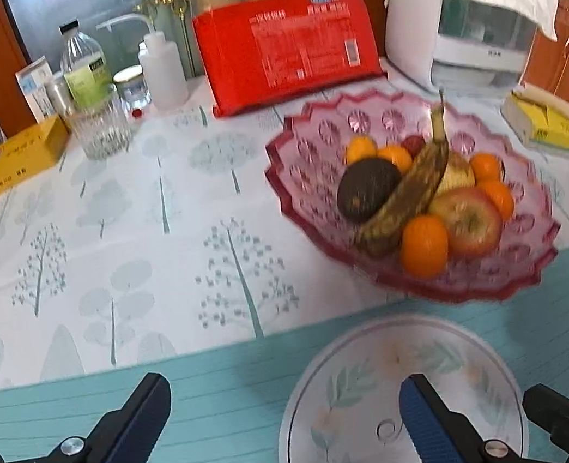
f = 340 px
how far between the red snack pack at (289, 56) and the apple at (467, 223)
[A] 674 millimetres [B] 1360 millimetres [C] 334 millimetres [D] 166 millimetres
C
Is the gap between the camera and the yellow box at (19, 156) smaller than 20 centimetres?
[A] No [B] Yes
A
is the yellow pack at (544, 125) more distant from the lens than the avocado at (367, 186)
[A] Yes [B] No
A
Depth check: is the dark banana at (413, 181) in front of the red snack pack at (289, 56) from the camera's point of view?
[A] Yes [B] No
A
